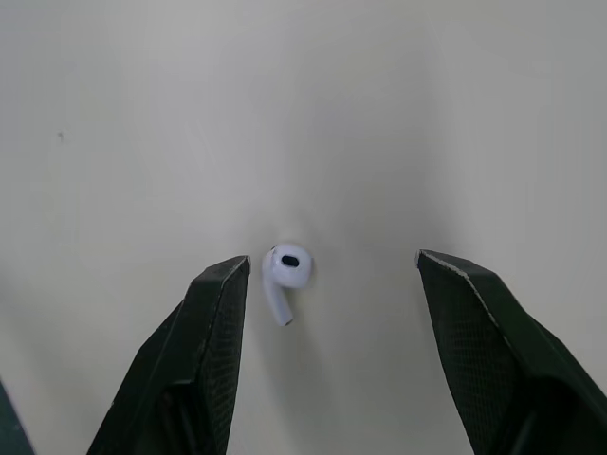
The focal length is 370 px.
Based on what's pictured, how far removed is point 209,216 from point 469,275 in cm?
8.0

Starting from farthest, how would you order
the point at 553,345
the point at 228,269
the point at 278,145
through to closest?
the point at 278,145, the point at 228,269, the point at 553,345

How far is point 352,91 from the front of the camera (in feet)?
0.377

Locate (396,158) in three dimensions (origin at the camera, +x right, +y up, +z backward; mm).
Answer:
(29, 23, -120)

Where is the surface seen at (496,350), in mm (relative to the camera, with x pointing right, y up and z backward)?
(33, -21, -63)

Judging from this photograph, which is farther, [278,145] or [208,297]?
[278,145]

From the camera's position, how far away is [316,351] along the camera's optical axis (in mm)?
130

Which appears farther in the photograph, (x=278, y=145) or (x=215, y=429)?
(x=278, y=145)

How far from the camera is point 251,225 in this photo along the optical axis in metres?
0.121

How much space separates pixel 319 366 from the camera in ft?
0.429

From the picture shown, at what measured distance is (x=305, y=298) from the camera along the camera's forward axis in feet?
0.411

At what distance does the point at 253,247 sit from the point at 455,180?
0.231 ft

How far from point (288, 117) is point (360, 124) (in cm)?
2.3

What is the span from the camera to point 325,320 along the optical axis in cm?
12.7

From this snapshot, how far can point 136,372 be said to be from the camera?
62 mm

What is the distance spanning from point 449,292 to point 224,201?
0.073 metres

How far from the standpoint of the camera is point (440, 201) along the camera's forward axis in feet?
0.403

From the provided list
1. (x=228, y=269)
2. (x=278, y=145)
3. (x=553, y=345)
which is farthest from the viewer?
(x=278, y=145)

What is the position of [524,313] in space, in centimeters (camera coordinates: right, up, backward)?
(3.9, -1.5, -6.6)

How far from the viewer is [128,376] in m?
0.062

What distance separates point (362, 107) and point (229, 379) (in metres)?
0.087

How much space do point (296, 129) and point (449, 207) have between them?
57 millimetres
